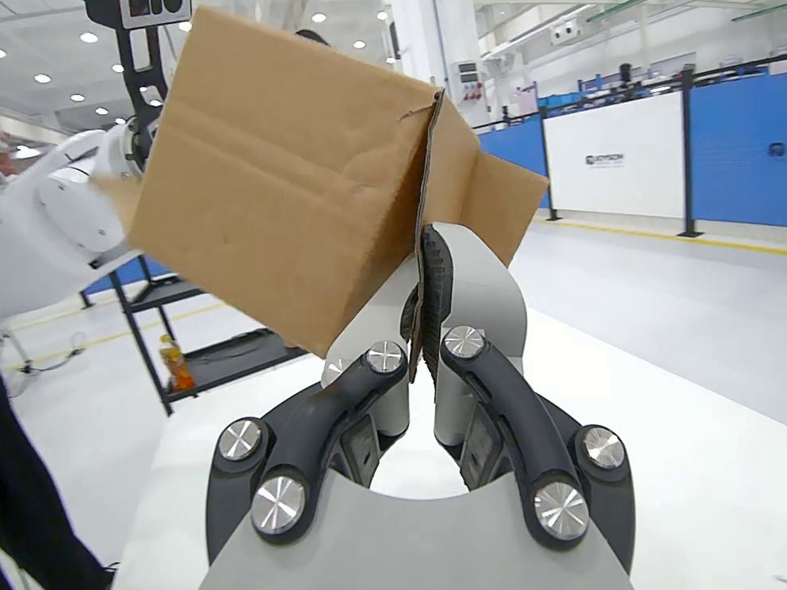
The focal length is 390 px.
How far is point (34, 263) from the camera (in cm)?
32.0
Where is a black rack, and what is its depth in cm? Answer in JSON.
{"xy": [245, 354], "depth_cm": 145.4}
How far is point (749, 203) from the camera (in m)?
2.40
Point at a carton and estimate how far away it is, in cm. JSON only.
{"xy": [301, 166], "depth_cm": 11.5}
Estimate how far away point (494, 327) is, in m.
0.09
